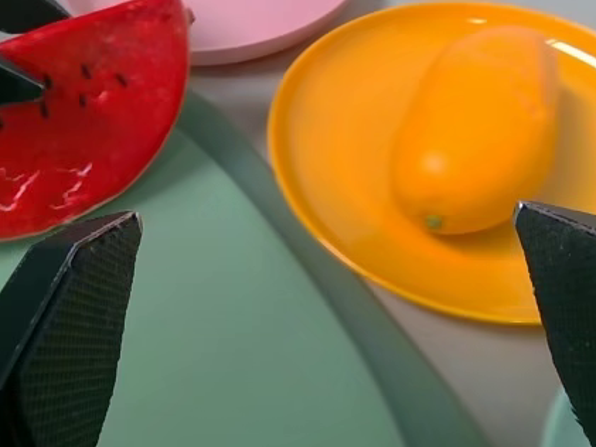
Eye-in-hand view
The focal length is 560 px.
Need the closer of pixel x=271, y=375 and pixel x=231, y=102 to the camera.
Out of pixel x=271, y=375 and pixel x=231, y=102, closest to the camera is pixel x=271, y=375.
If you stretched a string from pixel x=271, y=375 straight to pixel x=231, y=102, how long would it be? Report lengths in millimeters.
The direct distance between pixel x=271, y=375 and pixel x=231, y=102 works out to 149 millimeters.
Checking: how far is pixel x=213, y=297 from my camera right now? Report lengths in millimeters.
The depth of pixel x=213, y=297 is 224 millimeters.
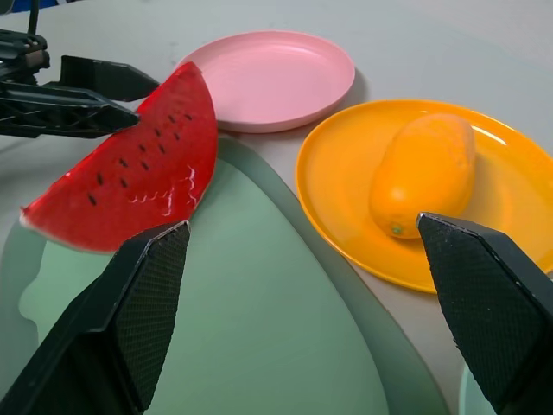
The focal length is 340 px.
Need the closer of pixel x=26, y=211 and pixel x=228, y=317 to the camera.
Out of pixel x=26, y=211 and pixel x=228, y=317, closest to the camera is pixel x=26, y=211.
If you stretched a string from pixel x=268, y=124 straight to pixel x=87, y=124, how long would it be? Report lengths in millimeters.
The direct distance between pixel x=268, y=124 and pixel x=87, y=124 works out to 153 millimeters.
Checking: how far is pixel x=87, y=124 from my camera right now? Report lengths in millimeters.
The depth of pixel x=87, y=124 is 196 millimeters.
